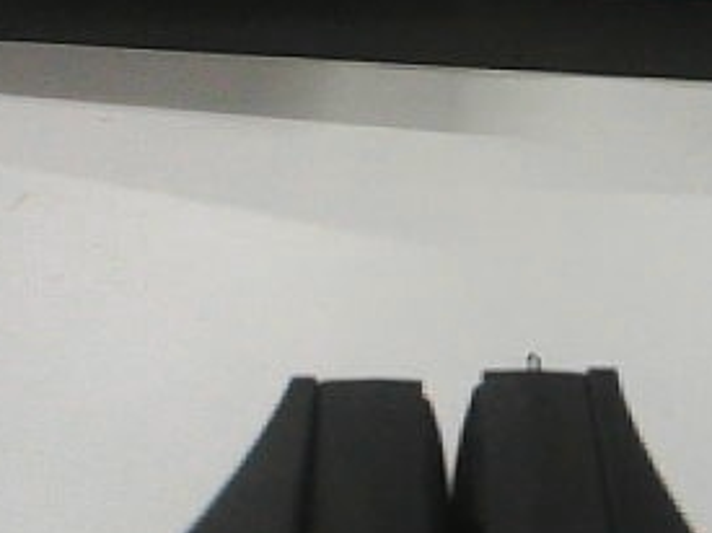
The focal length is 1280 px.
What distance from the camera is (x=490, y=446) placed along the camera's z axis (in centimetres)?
10.3

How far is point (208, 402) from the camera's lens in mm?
477

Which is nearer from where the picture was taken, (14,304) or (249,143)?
(14,304)

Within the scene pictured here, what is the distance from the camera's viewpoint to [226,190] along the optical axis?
0.620 meters

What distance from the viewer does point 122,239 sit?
0.577 m

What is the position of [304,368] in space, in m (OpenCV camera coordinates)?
(-0.019, 0.039, 0.498)

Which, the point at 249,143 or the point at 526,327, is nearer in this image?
the point at 526,327

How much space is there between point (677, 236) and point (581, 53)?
0.677ft

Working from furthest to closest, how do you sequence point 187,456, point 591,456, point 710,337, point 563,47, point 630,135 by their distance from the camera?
point 563,47 → point 630,135 → point 710,337 → point 187,456 → point 591,456

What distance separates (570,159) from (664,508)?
0.571 m

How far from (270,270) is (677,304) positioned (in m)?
0.175

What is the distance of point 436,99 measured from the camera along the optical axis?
0.721 meters

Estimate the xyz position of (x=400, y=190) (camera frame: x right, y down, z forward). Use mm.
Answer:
(22, -37, 625)

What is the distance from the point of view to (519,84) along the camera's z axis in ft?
2.441

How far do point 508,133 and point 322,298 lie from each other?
0.195 metres

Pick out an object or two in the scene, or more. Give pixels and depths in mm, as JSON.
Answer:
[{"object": "white table", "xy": [40, 348], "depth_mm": 504}]

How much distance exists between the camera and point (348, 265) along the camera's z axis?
1.847 feet

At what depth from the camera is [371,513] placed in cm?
9.7
